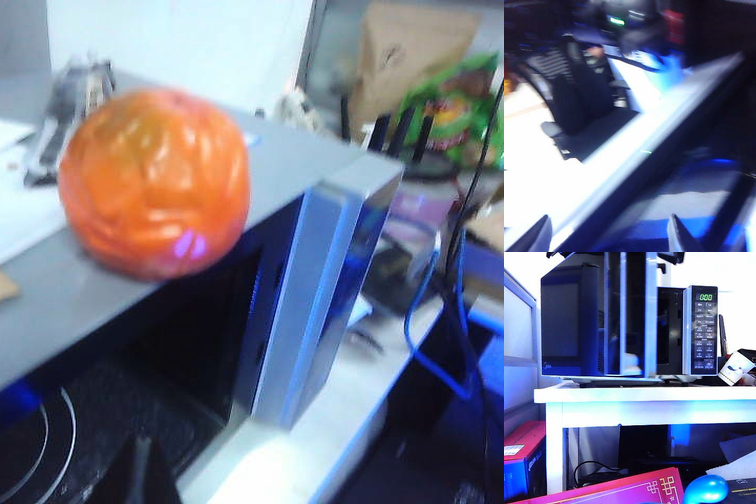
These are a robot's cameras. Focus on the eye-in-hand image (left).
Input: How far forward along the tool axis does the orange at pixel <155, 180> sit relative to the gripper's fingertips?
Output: 89 mm or so.
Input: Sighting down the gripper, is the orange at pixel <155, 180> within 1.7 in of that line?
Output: yes
